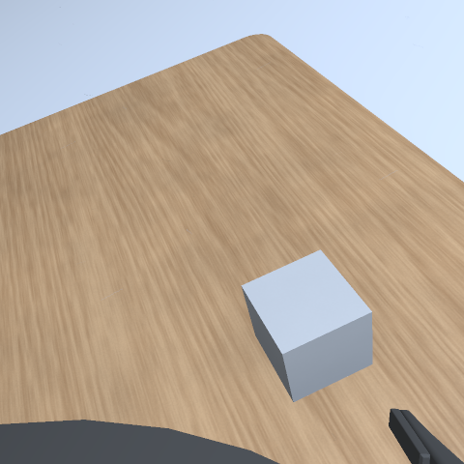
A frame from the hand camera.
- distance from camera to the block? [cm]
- Roughly 20.0 centimetres.
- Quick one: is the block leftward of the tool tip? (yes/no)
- No.
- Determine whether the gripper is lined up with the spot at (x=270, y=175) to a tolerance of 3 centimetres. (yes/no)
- No.
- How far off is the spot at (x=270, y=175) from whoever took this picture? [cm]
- Roughly 32.9 centimetres.
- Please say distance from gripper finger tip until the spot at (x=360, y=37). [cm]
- Roughly 39.9 centimetres.
